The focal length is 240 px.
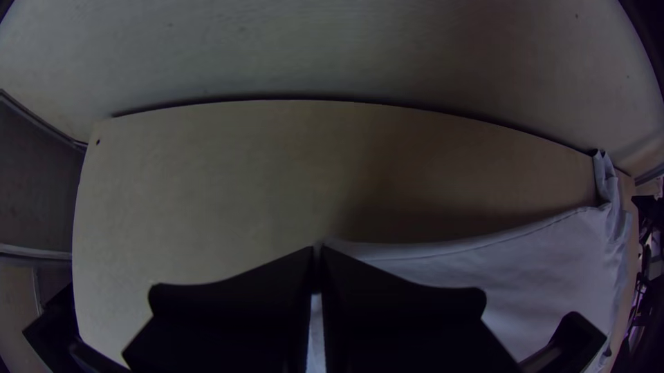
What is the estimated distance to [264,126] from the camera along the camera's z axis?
17.4cm

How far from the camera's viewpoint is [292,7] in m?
0.115

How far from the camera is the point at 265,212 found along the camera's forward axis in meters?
0.160

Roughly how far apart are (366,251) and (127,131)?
0.244m

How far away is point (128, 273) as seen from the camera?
0.147m

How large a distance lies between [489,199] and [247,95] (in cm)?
23.3

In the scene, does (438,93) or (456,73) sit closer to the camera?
(456,73)

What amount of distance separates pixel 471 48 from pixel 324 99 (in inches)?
5.37

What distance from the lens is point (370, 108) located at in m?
0.180

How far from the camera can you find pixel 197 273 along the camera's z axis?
0.149 metres

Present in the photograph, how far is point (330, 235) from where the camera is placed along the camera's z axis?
0.156 meters

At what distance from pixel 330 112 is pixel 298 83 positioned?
0.135 feet

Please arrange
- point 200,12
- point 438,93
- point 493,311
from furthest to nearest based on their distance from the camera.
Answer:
point 438,93 → point 493,311 → point 200,12

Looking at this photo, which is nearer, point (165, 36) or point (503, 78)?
point (165, 36)

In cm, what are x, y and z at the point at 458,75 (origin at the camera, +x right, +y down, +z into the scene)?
(11.8, -9.5, 15.7)

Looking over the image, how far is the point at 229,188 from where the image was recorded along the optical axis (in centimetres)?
16.3

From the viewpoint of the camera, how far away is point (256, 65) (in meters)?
0.165

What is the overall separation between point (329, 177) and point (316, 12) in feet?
0.369

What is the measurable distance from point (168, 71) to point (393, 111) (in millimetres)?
195

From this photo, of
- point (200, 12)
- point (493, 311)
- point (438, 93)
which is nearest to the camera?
point (200, 12)

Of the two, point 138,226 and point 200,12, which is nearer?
point 200,12

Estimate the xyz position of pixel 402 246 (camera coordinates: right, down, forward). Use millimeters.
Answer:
(57, 39, 150)

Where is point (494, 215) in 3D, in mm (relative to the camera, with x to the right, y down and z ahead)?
(149, 23, 160)
